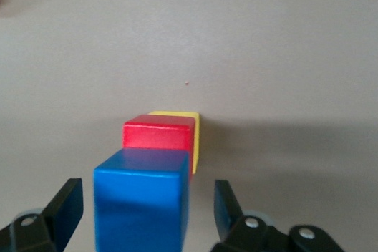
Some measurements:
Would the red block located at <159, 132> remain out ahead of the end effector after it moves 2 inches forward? No
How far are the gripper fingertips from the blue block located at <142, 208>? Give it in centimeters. About 2.1 centimeters from the blue block located at <142, 208>.
